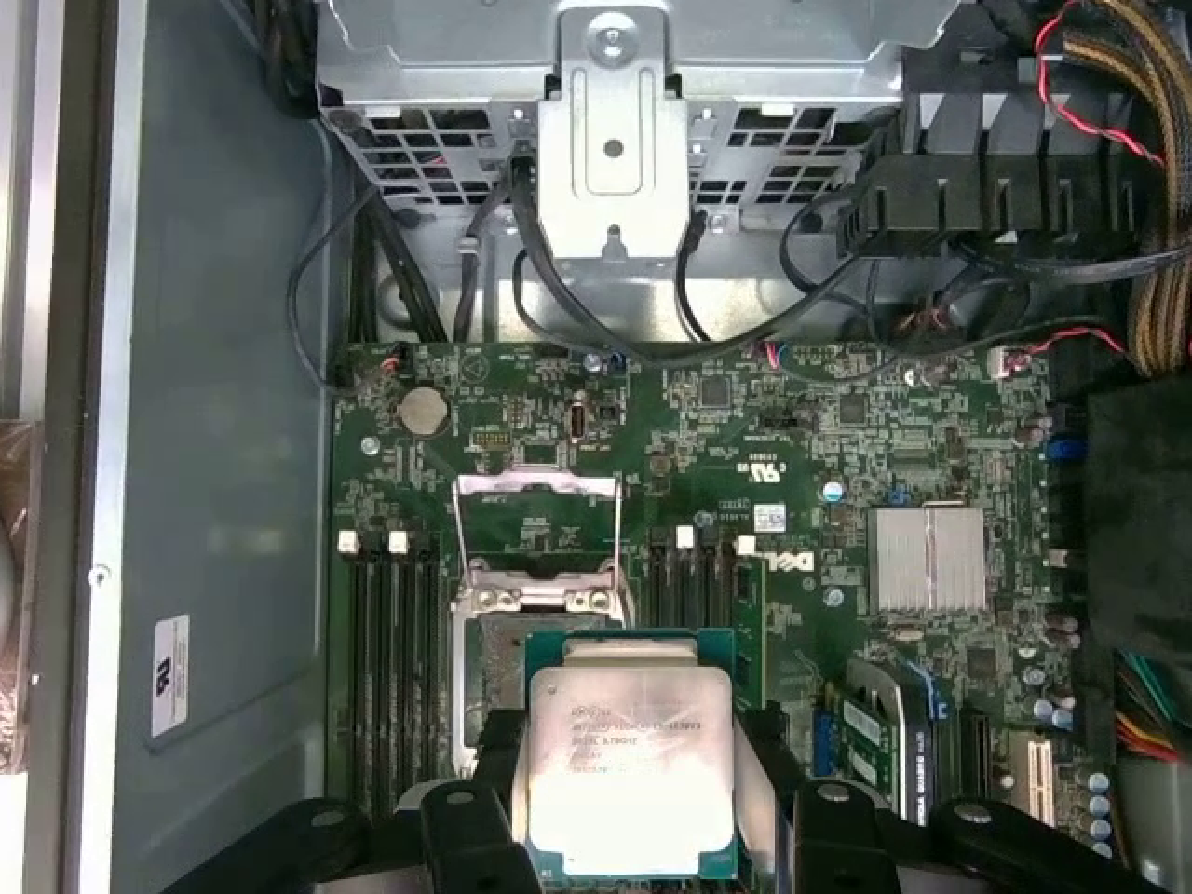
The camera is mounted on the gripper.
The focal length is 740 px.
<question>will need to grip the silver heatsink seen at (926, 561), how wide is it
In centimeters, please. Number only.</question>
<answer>4.7</answer>
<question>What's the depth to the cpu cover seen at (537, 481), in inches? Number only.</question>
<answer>12.3</answer>
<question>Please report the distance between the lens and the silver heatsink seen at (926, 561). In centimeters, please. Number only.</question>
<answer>29.8</answer>
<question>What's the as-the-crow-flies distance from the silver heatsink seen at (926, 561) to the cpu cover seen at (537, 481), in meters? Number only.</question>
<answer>0.162</answer>
